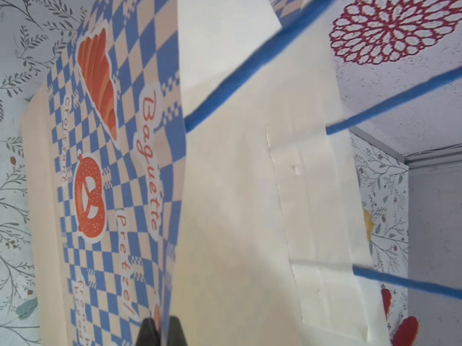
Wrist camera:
Query: Give the depth of the spot at column 26, row 91 relative to the camera. Give it in inches. Roughly is fine. Spell it out.
Result: Eleven inches
Query: Which one is less deep in the scene, the spot at column 20, row 298 or the paper wall located at column 103, row 137?
Result: The paper wall located at column 103, row 137
Query: From where the camera stands, is the spot at column 31, row 294 or the spot at column 150, row 81 closer?
Result: The spot at column 150, row 81
Query: Could you tell me how far apart the paper wall located at column 103, row 137 and the spot at column 20, row 254 really are, in inches? Roughly is fine. Spell it out.
Result: Ten inches
Query: Which is the far one, the spot at column 20, row 254 or the spot at column 90, row 144?
Result: The spot at column 20, row 254
Query: The spot at column 181, row 133 — depth, in inches? Roughly is fine. Spell it out.
Result: Three inches
